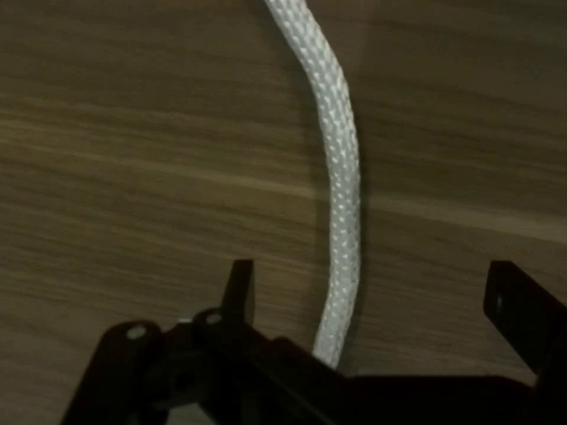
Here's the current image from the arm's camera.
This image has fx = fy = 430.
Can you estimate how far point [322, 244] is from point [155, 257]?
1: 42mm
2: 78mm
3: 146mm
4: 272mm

2: 78mm

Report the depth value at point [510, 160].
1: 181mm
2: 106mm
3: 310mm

1: 181mm

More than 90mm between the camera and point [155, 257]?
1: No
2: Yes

2: Yes

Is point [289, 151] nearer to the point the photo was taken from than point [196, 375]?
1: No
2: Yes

1: No

